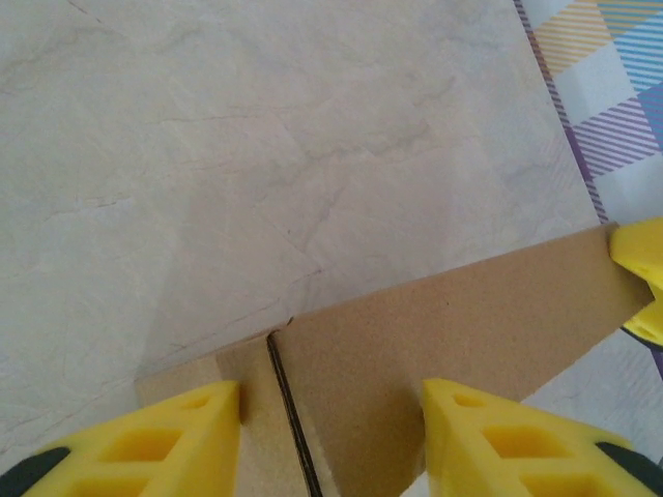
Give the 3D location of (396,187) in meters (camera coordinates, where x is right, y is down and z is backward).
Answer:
(0.057, -0.050, -0.328)

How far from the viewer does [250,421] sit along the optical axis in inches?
3.45

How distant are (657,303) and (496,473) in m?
0.21

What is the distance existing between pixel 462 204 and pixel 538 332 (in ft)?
0.86

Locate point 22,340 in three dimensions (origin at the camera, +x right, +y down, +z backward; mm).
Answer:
(-125, 37, -166)

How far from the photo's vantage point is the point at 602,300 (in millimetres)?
161

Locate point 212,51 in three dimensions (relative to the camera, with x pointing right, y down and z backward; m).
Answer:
(-0.074, -0.130, -0.264)

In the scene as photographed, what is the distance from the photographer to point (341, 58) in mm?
337

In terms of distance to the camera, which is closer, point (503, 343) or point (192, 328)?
point (503, 343)

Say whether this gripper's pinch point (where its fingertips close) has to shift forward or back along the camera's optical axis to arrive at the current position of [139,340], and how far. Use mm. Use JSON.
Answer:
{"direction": "forward", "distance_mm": 98}

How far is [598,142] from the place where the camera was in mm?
605

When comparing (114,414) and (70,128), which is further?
(70,128)

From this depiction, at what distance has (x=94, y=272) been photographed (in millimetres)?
189

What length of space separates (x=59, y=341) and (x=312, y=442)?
14.8 centimetres

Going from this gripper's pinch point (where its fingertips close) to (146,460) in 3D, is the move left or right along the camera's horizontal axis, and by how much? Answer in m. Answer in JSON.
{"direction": "left", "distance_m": 0.033}

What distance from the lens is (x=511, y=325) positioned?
121mm

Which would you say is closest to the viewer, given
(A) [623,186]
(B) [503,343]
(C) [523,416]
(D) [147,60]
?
(C) [523,416]

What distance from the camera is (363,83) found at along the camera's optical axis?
342 millimetres

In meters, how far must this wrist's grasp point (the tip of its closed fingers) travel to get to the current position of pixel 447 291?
0.04

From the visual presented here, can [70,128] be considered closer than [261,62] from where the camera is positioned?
Yes

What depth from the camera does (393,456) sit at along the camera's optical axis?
83 millimetres

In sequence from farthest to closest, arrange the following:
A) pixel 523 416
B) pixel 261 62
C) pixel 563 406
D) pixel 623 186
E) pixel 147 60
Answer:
pixel 623 186
pixel 563 406
pixel 261 62
pixel 147 60
pixel 523 416

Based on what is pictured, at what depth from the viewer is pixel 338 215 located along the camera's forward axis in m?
0.28

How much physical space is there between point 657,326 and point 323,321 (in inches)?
8.46

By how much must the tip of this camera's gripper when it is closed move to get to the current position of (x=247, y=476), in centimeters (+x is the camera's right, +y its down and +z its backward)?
(-1.9, 1.9, -0.3)

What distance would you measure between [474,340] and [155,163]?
0.19 meters

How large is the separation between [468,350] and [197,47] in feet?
0.81
